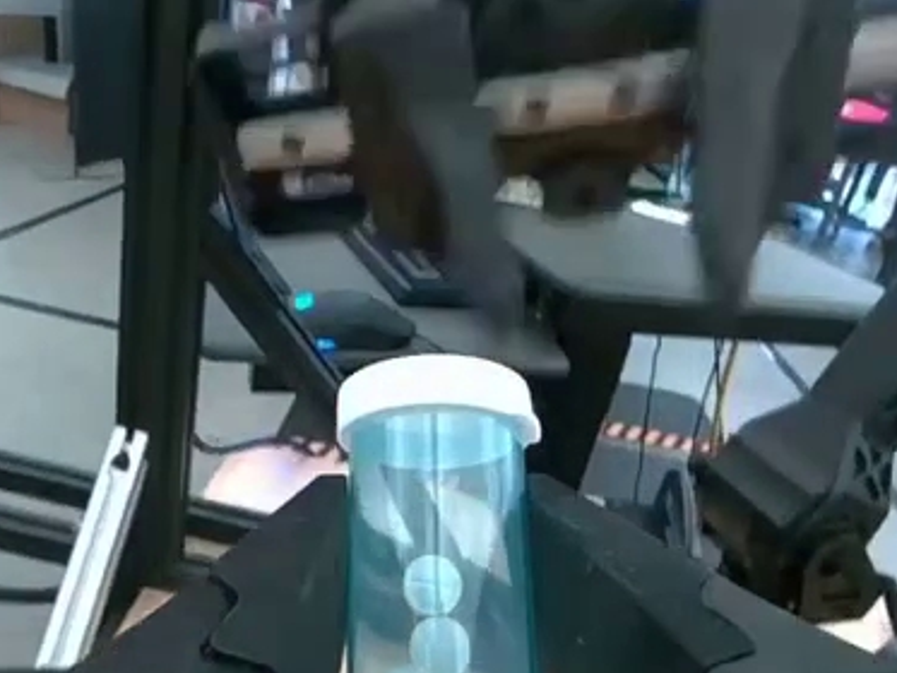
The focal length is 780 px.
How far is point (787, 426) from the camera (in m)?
0.407
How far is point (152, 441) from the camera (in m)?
0.430
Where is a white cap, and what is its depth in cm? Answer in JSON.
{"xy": [434, 378], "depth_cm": 9.8}
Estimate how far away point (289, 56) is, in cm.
19.4
